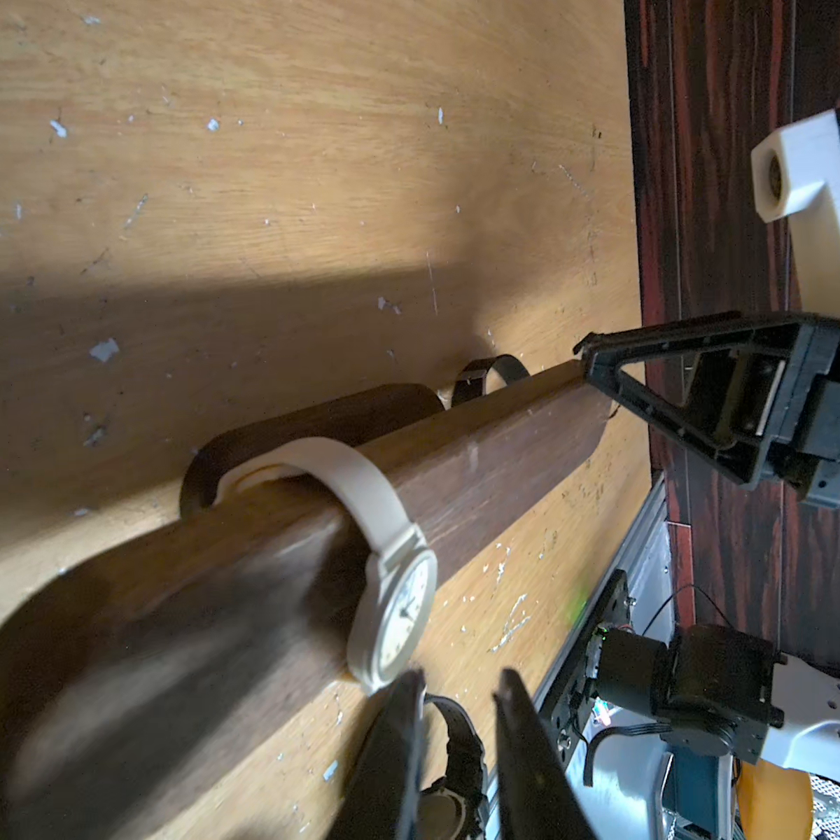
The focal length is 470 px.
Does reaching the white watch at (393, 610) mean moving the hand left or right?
Left.
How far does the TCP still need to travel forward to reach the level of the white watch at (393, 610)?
1.5 centimetres.
